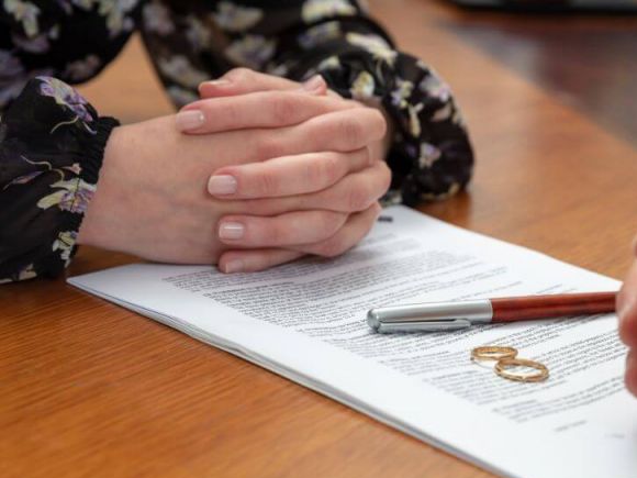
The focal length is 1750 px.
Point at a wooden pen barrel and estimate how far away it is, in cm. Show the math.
Pixel: (551, 306)
Opposite edges: (493, 310), (615, 301)
Size in pixels = sqrt((615 - 493)**2 + (310 - 301)**2) = 122 px
Real size ~ 5.3 cm
Depth = focal length * real size / size in pixels = 1750 * 5.3 / 122 = 76.0 cm
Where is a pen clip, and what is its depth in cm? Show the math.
Pixel: (423, 325)
Opposite edges: (376, 328), (471, 323)
Size in pixels = sqrt((471 - 376)**2 + (328 - 323)**2) = 95 px
Real size ~ 4.0 cm
Depth = focal length * real size / size in pixels = 1750 * 4.0 / 95 = 73.7 cm
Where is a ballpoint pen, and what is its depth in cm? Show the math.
Pixel: (484, 312)
Opposite edges: (366, 321), (614, 301)
Size in pixels = sqrt((614 - 366)**2 + (321 - 301)**2) = 249 px
Real size ~ 10.6 cm
Depth = focal length * real size / size in pixels = 1750 * 10.6 / 249 = 74.5 cm
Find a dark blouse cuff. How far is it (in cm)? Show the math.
Pixel: (410, 112)
Opposite edges: (346, 40), (460, 189)
Size in pixels = sqrt((460 - 346)**2 + (189 - 40)**2) = 188 px
Real size ~ 10.3 cm
Depth = focal length * real size / size in pixels = 1750 * 10.3 / 188 = 95.9 cm
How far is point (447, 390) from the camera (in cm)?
67.8
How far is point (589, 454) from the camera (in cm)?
64.0
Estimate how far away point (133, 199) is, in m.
0.81
